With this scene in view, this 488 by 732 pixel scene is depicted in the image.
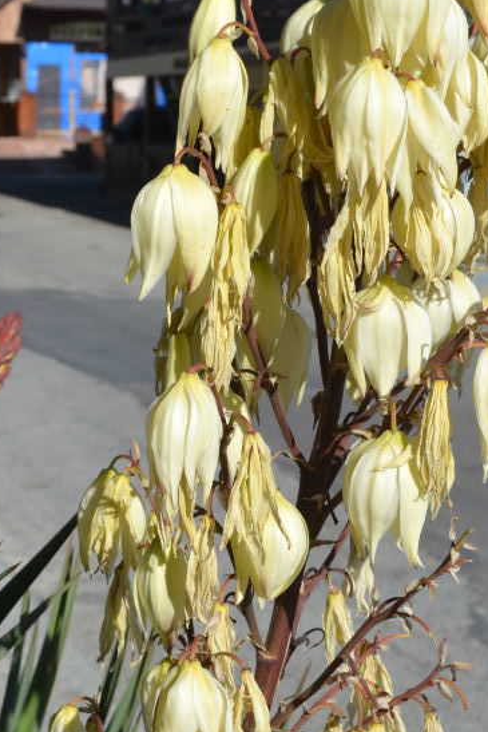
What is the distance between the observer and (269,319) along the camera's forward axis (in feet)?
4.75

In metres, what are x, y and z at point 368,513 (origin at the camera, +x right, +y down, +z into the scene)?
(0.10, 0.12, 1.35)

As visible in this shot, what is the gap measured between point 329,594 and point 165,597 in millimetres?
228

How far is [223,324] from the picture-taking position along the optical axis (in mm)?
1320

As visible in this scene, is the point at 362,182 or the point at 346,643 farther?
the point at 346,643

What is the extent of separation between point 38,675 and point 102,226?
82.6 ft

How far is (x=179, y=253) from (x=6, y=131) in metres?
48.7

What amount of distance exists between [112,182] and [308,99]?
33.4 m

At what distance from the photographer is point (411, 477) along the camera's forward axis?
4.45 ft

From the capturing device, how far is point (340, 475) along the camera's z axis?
1.70 m

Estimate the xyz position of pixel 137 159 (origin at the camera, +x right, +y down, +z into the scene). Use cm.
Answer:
(-221, -424, 3340)

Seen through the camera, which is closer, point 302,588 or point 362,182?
point 362,182

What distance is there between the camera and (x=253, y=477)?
1338 mm

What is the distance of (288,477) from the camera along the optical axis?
890 centimetres

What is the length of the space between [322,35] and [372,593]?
0.55m

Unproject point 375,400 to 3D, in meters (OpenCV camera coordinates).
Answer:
(0.12, 0.03, 1.44)

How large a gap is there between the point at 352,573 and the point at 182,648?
0.18m

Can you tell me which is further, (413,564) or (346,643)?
(346,643)

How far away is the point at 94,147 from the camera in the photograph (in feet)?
138

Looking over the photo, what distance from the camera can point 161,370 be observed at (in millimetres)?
1423

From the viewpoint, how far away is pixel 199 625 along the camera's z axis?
140cm
